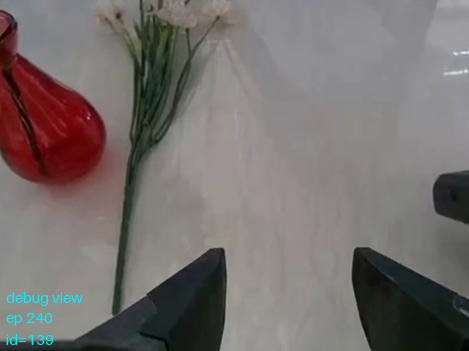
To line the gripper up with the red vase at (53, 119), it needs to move 13.4 cm left.
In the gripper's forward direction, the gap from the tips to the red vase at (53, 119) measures 13.6 cm.
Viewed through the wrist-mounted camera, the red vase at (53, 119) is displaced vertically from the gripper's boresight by 2.4 cm up.
